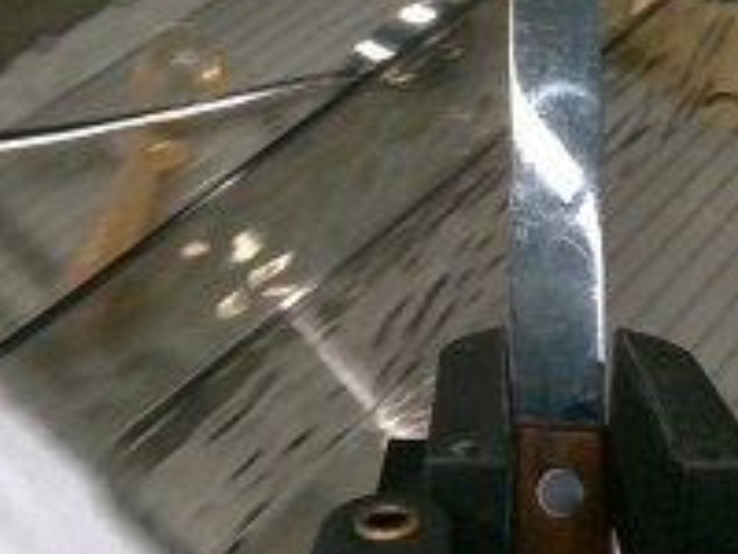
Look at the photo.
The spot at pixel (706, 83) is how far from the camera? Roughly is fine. 29cm
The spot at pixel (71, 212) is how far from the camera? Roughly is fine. 30cm
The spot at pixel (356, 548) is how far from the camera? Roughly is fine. 6cm
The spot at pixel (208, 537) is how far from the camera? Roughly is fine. 23cm
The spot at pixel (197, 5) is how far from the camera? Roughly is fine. 36cm
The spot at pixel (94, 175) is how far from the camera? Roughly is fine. 31cm
